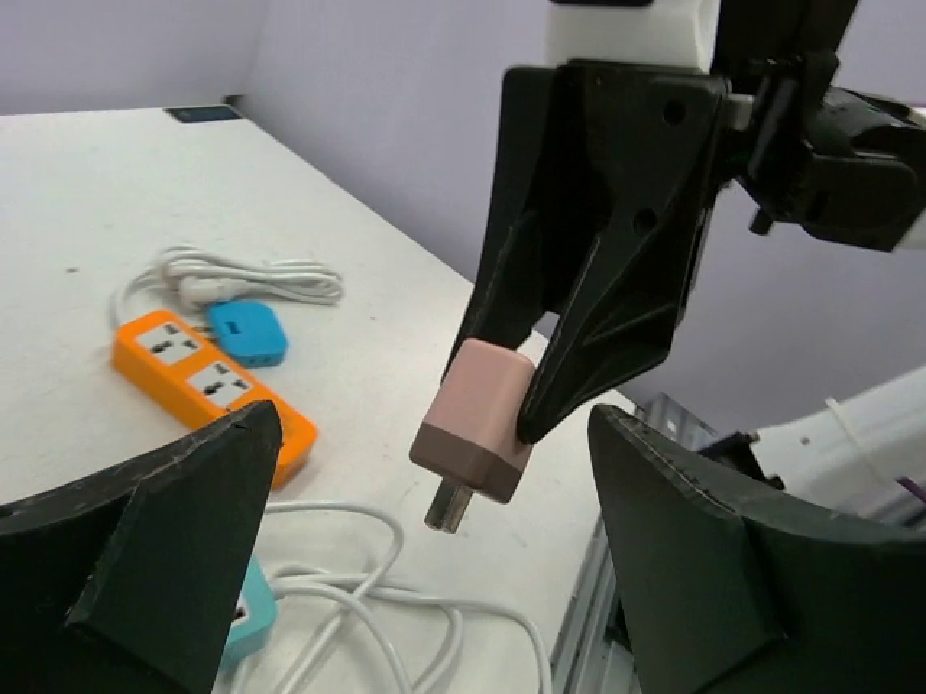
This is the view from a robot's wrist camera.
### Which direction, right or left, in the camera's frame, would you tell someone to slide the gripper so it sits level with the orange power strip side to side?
left

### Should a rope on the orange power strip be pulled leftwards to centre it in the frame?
no

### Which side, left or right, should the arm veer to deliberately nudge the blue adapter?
left

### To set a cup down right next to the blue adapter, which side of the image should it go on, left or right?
left

